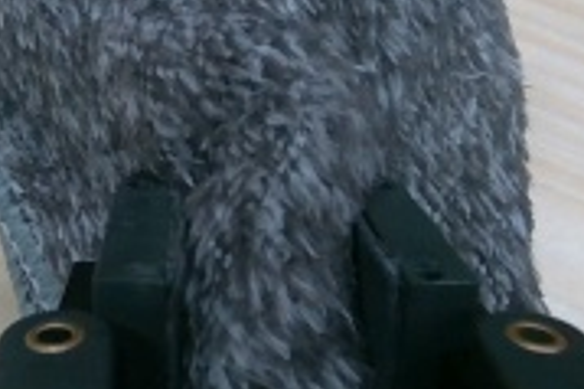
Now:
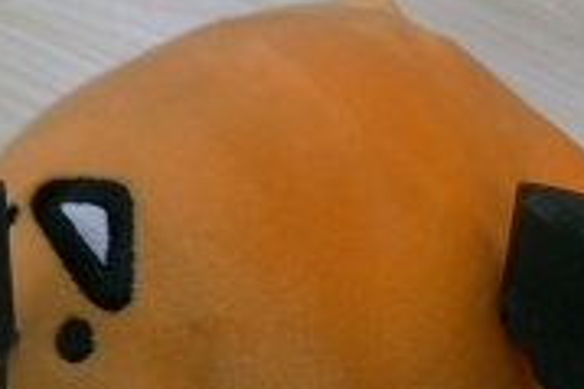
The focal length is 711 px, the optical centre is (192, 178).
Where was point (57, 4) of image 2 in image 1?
out of view
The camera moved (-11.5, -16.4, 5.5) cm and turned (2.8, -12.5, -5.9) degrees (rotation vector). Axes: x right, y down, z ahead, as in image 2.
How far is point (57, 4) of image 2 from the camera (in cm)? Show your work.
In image 1: out of view, so can't triangulate
Depth ≈ 26.2 cm
